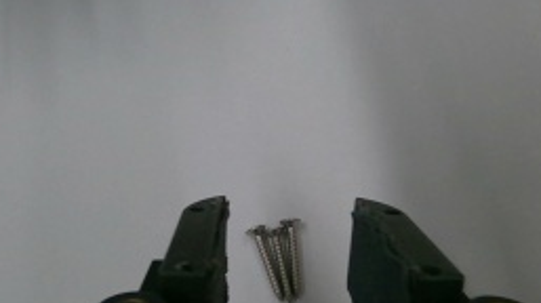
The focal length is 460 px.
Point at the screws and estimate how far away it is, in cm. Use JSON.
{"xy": [278, 257], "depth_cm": 15.0}
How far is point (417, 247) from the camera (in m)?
0.077
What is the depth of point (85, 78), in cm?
18.1
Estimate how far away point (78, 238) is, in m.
0.161
